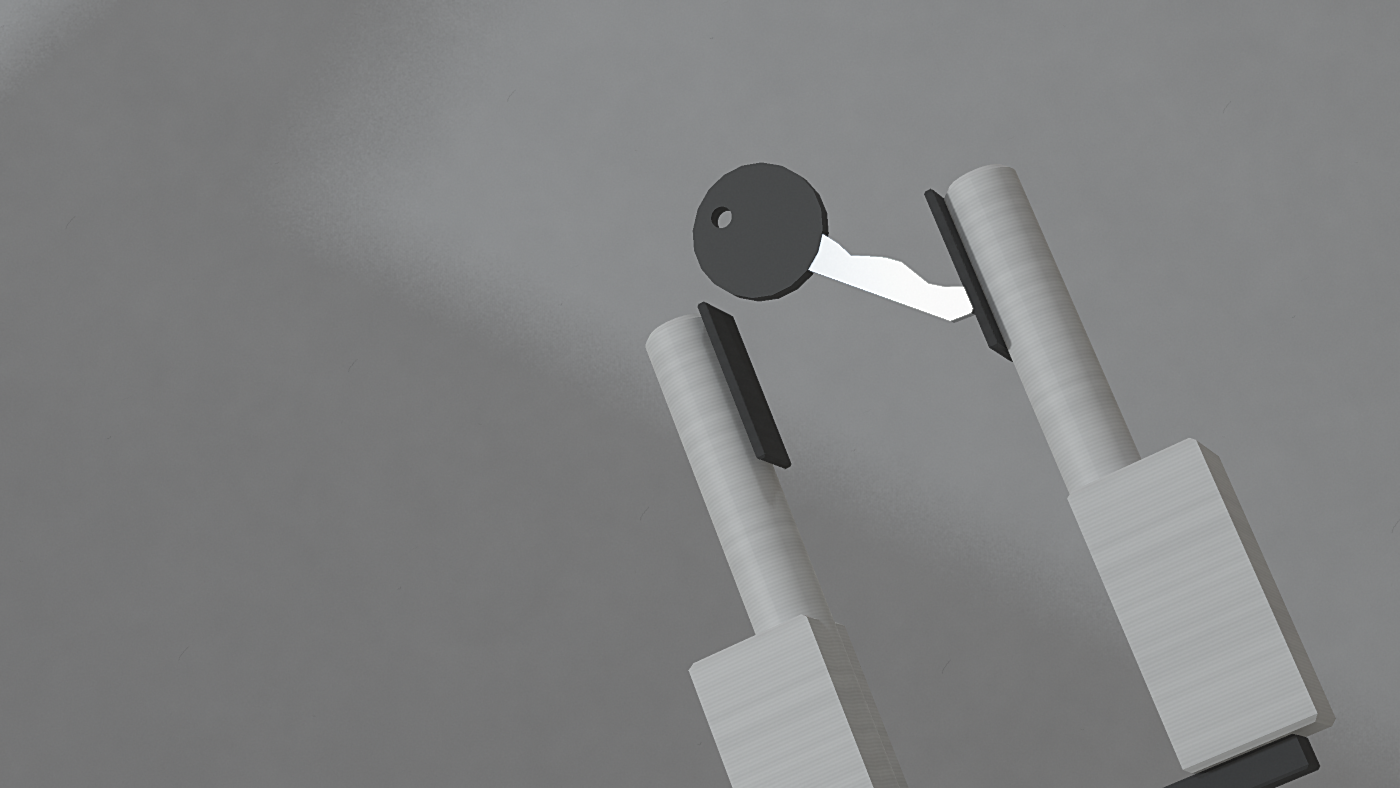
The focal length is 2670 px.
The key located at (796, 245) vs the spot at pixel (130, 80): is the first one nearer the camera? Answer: Yep
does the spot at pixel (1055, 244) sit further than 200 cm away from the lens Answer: Nope
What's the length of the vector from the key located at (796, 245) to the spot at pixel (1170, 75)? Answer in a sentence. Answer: The estimated distance from the spot at pixel (1170, 75) to the key located at (796, 245) is 114 cm.
